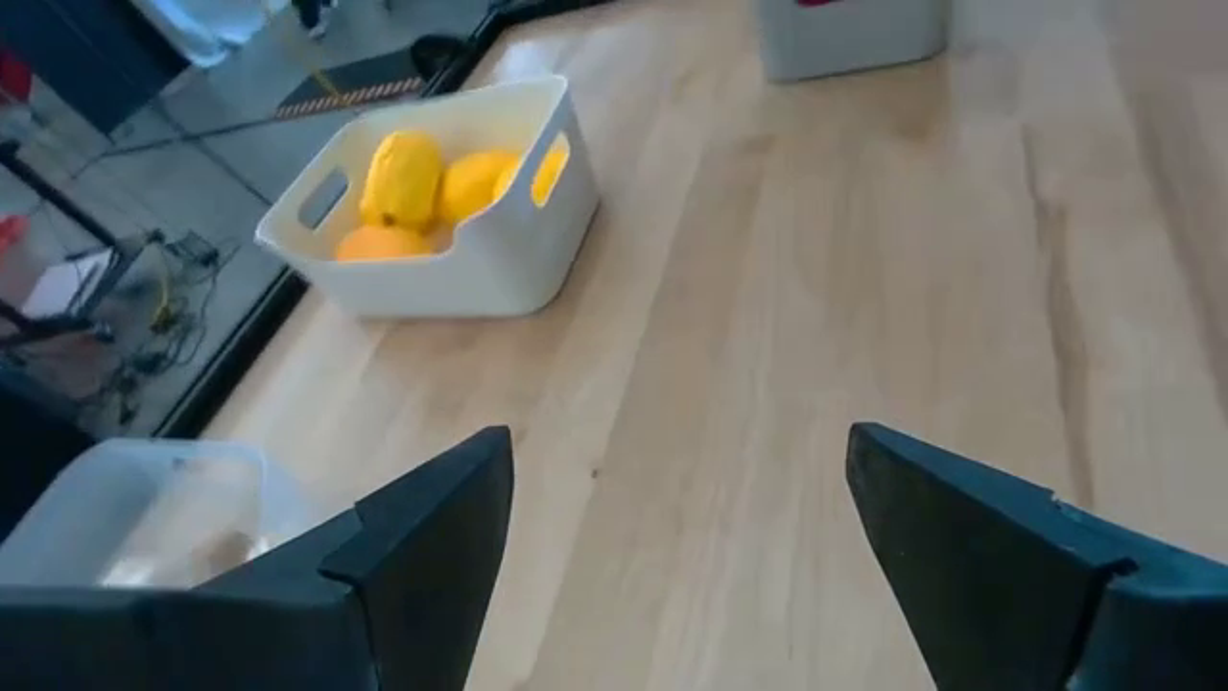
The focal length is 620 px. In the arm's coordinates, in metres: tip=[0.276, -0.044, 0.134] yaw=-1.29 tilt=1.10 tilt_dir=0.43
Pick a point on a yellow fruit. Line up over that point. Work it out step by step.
Yellow fruit: at (407, 162)
Spot straight below the gripper: (768, 680)
Gap right in the image ≈ -0.177 m
Gap up in the image ≈ 0.303 m
Image right, in the arm's axes = (cos(yaw), sin(yaw)) = (cos(-1.29), sin(-1.29)) = (0.277, -0.961)
Image up, in the arm's axes = (-sin(yaw), cos(yaw)) = (0.961, 0.277)
Move = gap right * image right + gap up * image up = -0.177 * (0.277, -0.961) + 0.303 * (0.961, 0.277) = (0.242, 0.254) m
New position = tip + move = (0.276, -0.044) + (0.242, 0.254) = (0.518, 0.210) m
Length of the move = sqrt(0.242^2 + 0.254^2) = 0.351 m
Lined up before the move (within 0.02 m)? 0.351 >= 0.02, so no
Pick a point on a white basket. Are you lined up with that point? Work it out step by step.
White basket: at (495, 277)
Spot straight below the gripper: (768, 680)
Gap right in the image ≈ -0.116 m
Gap up in the image ≈ 0.207 m
Image right, in the arm's axes = (cos(yaw), sin(yaw)) = (cos(-1.29), sin(-1.29)) = (0.277, -0.961)
Image up, in the arm's axes = (-sin(yaw), cos(yaw)) = (0.961, 0.277)
Move = gap right * image right + gap up * image up = -0.116 * (0.277, -0.961) + 0.207 * (0.961, 0.277) = (0.167, 0.169) m
New position = tip + move = (0.276, -0.044) + (0.167, 0.169) = (0.443, 0.125) m
Length of the move = sqrt(0.167^2 + 0.169^2) = 0.238 m
Lined up (within 0.02 m)? 0.238 >= 0.02, so no
